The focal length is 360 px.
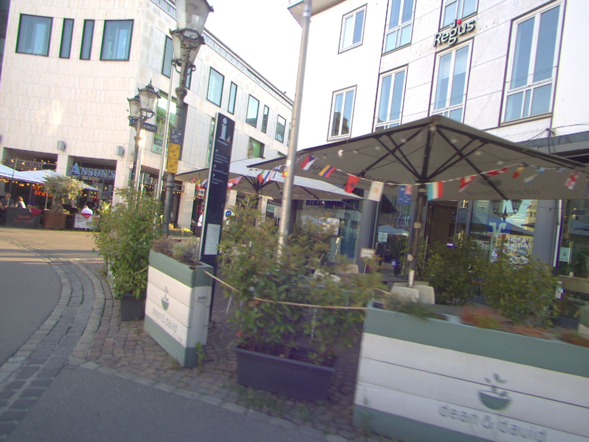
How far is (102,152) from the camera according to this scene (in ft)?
75.1

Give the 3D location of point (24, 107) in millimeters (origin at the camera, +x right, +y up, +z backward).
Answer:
(-17544, 7101, -23755)

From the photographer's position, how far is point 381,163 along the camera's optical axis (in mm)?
6938

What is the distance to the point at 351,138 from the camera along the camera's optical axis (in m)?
3.99

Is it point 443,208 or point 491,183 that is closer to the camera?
point 491,183

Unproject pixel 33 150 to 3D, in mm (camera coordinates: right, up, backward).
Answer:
(-16947, 4410, -23662)

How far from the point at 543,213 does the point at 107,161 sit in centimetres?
2399

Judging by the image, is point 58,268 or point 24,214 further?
point 24,214

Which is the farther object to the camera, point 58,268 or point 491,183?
point 58,268

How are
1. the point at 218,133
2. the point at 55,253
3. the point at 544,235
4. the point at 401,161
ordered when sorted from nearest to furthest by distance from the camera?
1. the point at 218,133
2. the point at 401,161
3. the point at 544,235
4. the point at 55,253

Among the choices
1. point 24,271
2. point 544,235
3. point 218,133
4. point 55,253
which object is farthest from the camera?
point 55,253

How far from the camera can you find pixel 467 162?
6380 mm

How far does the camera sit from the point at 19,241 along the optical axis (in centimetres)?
1204

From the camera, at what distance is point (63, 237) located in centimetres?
1489

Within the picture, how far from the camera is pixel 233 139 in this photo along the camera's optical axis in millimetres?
5184

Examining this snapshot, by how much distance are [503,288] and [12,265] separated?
9.78 metres

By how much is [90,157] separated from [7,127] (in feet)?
19.6

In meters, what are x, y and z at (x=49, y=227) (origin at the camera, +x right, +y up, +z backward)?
(-11.97, -0.30, -17.71)

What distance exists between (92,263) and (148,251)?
5733mm

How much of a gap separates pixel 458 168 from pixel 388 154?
4.30 ft

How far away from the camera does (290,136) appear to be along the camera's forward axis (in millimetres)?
4555

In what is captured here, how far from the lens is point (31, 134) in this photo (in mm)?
23694

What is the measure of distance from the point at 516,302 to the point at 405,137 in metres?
3.56
